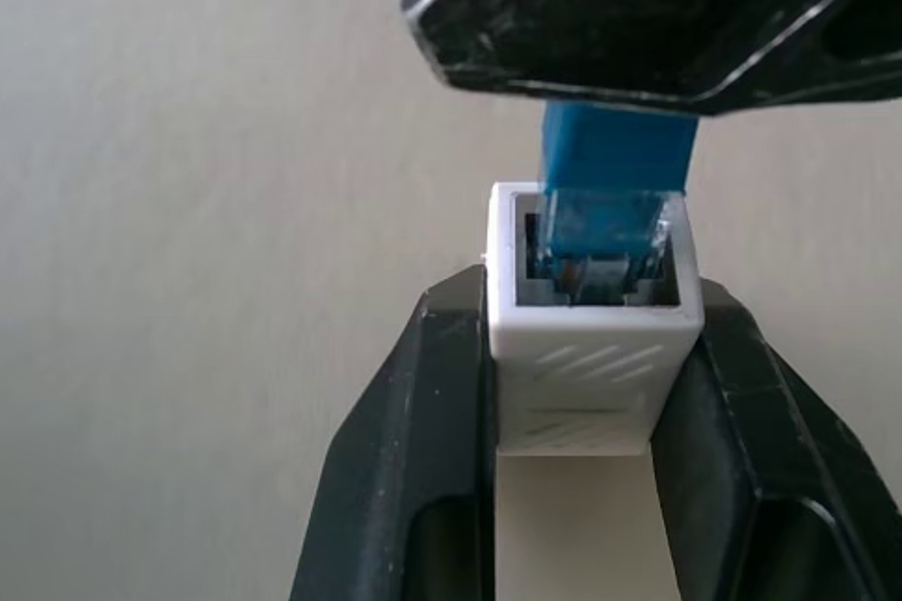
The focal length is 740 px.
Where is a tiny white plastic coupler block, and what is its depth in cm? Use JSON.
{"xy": [584, 371], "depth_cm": 7.6}
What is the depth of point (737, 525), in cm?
6.2
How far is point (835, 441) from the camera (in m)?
0.065
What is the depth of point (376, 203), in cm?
11.3
